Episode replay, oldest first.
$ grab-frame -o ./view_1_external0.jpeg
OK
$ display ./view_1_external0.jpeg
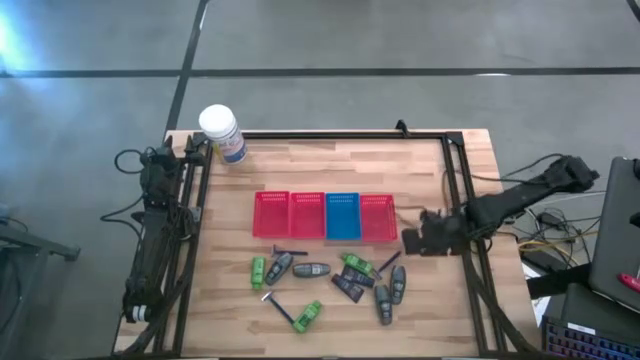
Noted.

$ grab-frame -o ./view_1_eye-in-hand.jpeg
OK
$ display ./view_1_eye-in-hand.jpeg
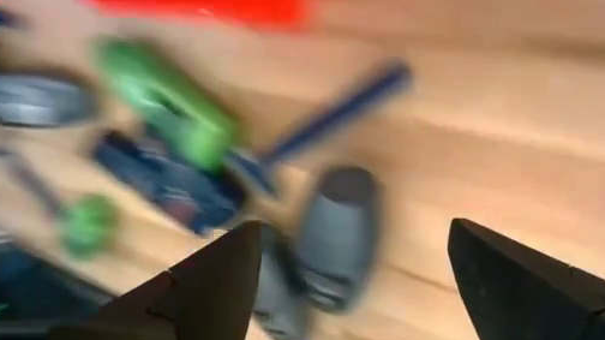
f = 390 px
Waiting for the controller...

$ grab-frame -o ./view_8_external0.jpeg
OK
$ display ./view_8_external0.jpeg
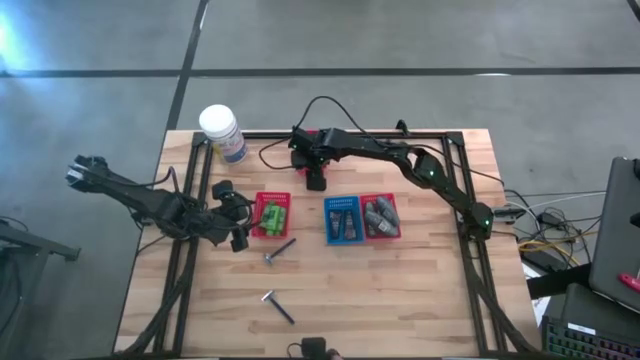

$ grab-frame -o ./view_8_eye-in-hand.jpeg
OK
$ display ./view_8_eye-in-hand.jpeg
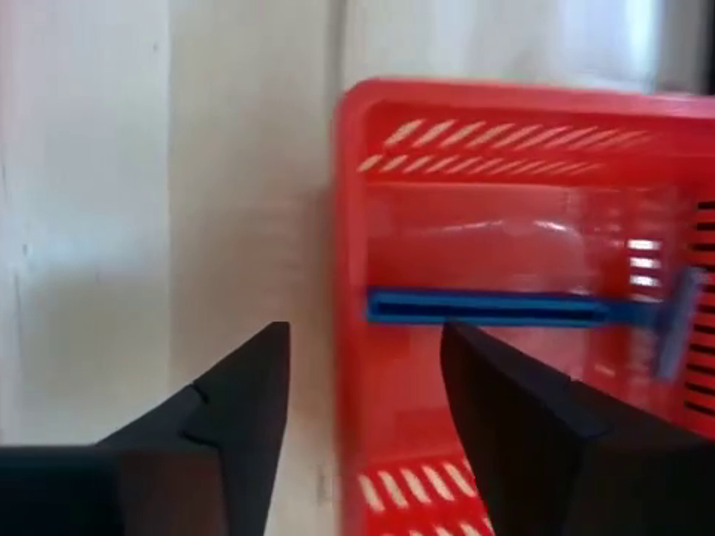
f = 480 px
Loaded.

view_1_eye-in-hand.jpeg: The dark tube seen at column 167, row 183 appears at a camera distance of 265 mm.
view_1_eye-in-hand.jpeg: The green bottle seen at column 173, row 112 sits 218 mm from the camera.
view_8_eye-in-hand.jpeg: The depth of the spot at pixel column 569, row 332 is 176 mm.
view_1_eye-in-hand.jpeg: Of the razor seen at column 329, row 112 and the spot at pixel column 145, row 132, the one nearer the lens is the razor seen at column 329, row 112.
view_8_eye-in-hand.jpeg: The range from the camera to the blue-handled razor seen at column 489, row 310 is 159 mm.
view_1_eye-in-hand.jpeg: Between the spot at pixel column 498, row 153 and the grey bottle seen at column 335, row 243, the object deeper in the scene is the grey bottle seen at column 335, row 243.
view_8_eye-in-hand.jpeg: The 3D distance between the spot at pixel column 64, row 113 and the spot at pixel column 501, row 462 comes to 137 mm.
